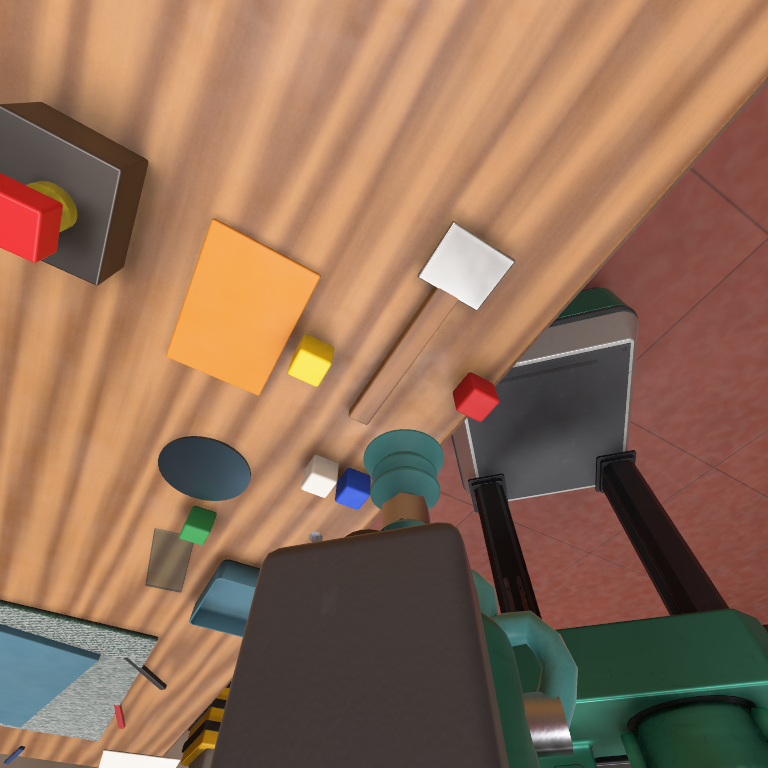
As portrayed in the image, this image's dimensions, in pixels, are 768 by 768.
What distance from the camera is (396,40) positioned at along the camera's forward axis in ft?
0.87

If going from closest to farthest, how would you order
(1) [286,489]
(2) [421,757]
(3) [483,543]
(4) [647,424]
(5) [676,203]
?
1. (2) [421,757]
2. (1) [286,489]
3. (5) [676,203]
4. (4) [647,424]
5. (3) [483,543]

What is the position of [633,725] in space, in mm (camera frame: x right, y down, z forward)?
(342, 468, 589)

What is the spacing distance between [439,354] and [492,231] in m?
0.12

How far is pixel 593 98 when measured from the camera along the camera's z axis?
11.08 inches

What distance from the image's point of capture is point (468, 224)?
1.074 feet

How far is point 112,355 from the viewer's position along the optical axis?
394 millimetres

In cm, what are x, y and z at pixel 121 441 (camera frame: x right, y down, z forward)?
(-27.8, 6.1, 45.6)

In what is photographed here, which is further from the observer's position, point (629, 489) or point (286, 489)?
point (629, 489)

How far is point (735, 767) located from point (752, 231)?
1.12 m

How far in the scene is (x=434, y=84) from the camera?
0.28 meters

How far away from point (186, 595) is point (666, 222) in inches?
50.45

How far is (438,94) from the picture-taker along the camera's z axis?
0.28 metres

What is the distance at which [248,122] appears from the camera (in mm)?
289

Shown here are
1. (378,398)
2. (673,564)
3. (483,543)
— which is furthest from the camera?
(483,543)

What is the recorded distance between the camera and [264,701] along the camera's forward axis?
0.05 meters

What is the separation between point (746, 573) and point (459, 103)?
8.247ft

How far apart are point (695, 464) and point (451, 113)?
1.71 meters

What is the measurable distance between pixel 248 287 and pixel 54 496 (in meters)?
0.38

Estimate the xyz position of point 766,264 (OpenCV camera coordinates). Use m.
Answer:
(0.992, -0.310, 1.114)

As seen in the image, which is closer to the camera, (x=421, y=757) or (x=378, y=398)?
(x=421, y=757)

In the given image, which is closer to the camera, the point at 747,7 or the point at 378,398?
the point at 747,7

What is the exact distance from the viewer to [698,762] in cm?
50.2
